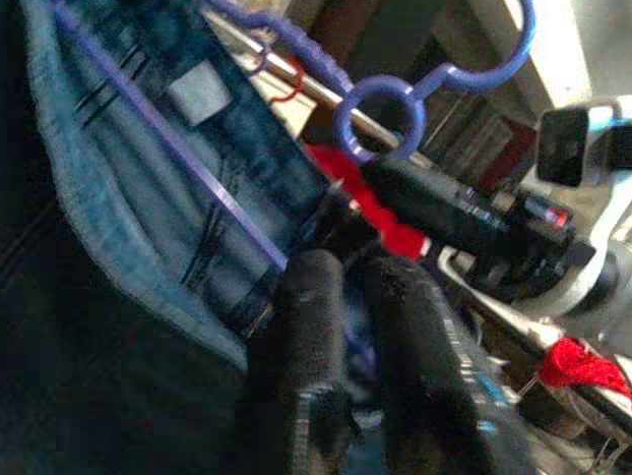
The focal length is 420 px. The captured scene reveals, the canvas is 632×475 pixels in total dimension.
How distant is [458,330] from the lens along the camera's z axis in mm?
68

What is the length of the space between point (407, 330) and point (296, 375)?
20 mm

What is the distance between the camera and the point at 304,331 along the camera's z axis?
2.62 inches

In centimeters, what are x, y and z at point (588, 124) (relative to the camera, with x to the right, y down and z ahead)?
(13.0, -5.4, 19.5)

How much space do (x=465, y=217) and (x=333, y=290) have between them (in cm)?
15.1

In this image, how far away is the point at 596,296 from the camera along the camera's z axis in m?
0.225

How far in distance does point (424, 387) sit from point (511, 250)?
0.551 ft

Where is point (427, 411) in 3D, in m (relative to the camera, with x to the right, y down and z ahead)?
(0.016, 0.025, 0.059)

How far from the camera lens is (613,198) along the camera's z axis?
204mm

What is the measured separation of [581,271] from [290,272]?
170 mm

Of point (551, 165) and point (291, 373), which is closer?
point (291, 373)

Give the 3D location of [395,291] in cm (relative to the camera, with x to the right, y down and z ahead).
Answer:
(1.5, 1.0, 7.7)

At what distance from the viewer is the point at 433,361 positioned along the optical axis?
62 millimetres

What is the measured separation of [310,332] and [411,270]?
28 mm

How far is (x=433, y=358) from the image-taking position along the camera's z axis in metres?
0.063

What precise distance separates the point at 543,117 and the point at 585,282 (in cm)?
8.7

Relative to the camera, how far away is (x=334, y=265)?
0.088m

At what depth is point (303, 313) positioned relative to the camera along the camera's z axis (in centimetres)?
7.0

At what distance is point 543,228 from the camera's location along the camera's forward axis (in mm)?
194
